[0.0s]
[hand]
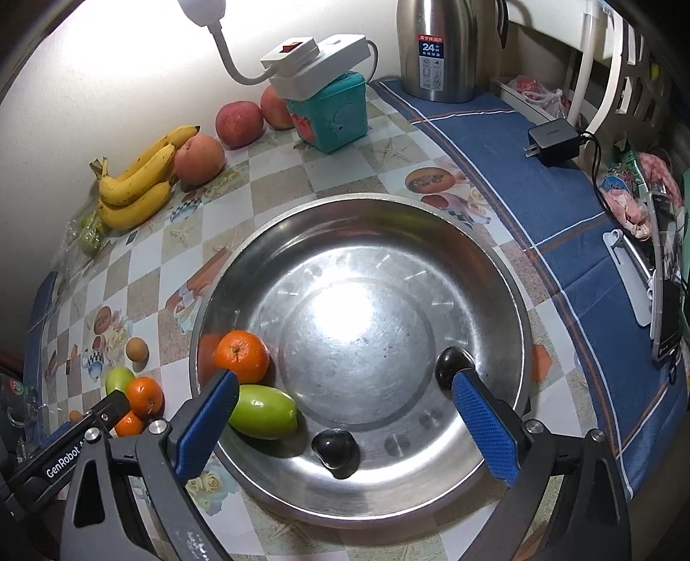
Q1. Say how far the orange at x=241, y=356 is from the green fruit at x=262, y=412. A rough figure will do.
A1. approximately 0.04 meters

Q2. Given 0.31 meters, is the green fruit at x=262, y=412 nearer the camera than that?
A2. yes

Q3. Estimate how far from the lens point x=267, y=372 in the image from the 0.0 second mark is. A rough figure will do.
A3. approximately 0.19 meters

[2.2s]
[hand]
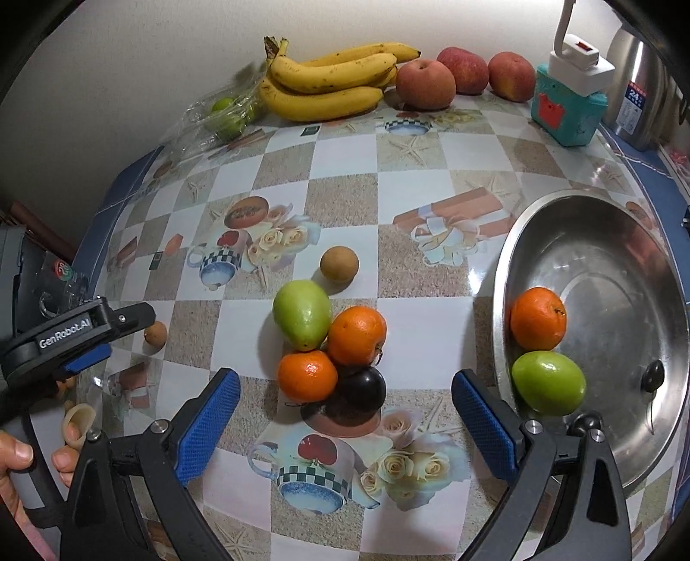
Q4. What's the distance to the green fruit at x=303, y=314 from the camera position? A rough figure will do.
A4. approximately 0.15 meters

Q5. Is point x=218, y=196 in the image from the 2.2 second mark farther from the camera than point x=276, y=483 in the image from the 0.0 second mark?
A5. yes

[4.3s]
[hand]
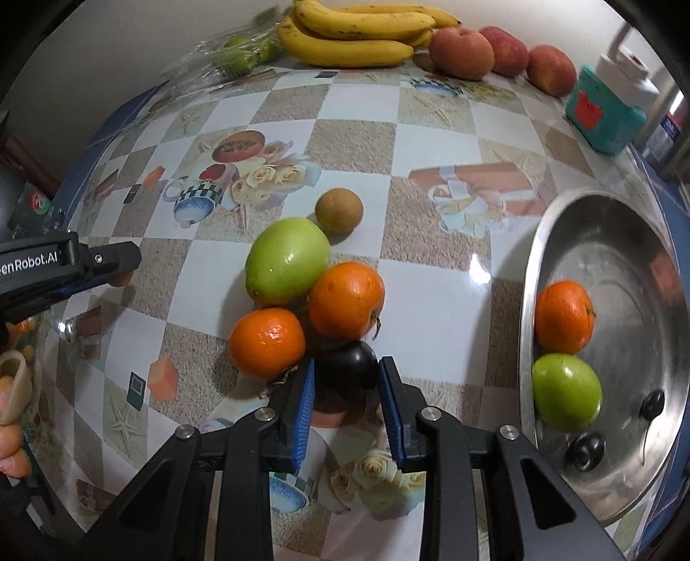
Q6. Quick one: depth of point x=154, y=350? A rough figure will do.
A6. approximately 0.15 meters

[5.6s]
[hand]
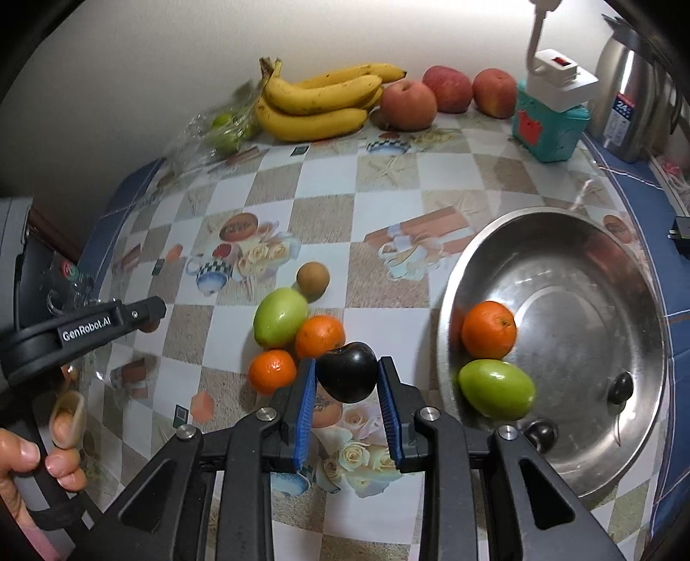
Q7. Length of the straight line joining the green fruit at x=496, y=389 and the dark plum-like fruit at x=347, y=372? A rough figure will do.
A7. approximately 0.09 meters

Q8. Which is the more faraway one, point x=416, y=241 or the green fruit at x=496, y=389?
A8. point x=416, y=241

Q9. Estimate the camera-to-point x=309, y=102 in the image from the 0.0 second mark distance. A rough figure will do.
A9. approximately 0.21 meters

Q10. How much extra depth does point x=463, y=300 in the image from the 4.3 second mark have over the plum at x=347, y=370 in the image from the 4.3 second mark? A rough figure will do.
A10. approximately 0.02 meters

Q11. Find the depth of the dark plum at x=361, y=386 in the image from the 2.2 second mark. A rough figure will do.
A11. approximately 0.14 meters

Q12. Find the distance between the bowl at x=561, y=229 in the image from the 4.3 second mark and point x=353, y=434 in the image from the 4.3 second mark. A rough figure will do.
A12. approximately 0.17 meters

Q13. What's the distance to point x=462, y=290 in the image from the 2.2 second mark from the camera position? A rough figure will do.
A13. approximately 0.17 meters

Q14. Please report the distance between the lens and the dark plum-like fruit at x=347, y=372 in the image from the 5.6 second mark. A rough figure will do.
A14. approximately 0.11 meters

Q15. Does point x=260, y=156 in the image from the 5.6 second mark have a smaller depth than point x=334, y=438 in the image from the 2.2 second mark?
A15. no

